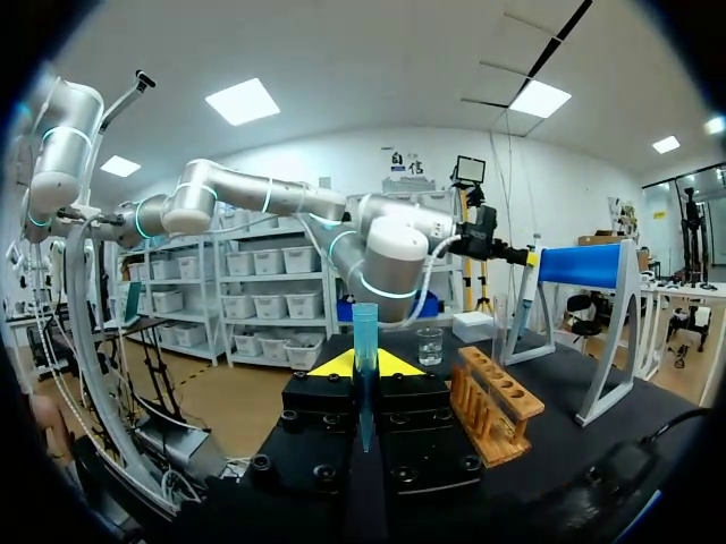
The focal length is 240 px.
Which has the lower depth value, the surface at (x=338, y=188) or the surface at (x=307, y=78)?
surface at (x=307, y=78)
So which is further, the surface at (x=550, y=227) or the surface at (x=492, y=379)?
surface at (x=550, y=227)
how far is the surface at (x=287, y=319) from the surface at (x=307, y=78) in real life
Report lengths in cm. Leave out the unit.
220
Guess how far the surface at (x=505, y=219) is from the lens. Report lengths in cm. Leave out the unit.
246
